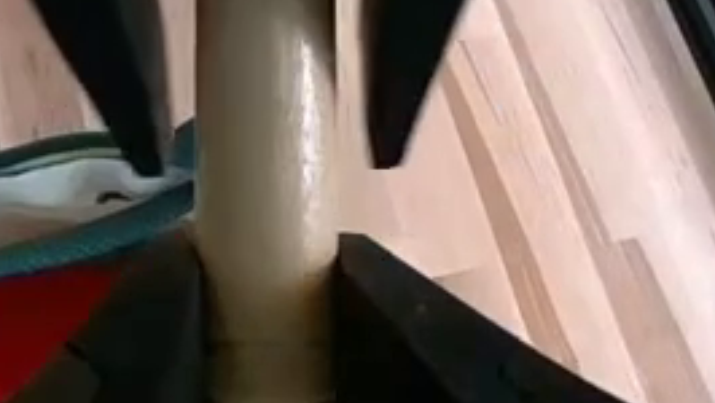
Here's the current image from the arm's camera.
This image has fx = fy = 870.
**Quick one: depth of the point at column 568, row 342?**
0.435 m.

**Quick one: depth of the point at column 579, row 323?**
0.439 m.

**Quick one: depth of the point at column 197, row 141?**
0.101 m.

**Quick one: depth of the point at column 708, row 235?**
0.469 m.

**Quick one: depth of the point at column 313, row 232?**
0.100 m.

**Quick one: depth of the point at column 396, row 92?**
0.104 m.

